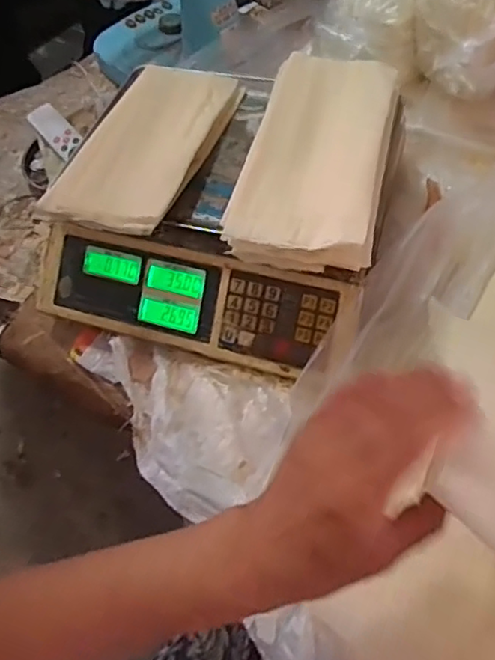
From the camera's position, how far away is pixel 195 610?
1.157 ft

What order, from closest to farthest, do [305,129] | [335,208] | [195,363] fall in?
1. [335,208]
2. [305,129]
3. [195,363]

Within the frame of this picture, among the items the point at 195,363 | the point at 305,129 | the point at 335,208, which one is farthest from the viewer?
the point at 195,363

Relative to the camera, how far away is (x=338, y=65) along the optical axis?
58.1 centimetres

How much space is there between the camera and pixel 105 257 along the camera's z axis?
611 mm

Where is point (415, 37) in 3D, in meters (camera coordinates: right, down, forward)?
(0.223, -0.389, 0.708)

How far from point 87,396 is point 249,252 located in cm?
27.4

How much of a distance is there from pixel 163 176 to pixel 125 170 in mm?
53

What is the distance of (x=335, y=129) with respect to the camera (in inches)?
21.01

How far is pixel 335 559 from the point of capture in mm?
330

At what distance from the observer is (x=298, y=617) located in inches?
19.47

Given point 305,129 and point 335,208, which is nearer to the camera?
point 335,208

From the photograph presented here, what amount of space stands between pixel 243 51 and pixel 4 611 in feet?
2.247

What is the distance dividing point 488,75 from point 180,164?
1.331ft

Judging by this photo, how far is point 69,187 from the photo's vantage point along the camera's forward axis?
0.572 metres

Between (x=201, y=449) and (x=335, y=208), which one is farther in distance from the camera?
(x=201, y=449)

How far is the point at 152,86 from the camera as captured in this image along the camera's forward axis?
645mm

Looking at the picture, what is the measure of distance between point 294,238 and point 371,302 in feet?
0.327

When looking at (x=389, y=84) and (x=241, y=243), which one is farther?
(x=389, y=84)

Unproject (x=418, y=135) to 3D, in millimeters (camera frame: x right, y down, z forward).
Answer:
(218, -250, 706)

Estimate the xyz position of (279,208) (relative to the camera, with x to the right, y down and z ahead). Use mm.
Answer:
(28, -108, 499)

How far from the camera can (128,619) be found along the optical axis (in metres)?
0.346

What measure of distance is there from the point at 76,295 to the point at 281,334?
0.731ft
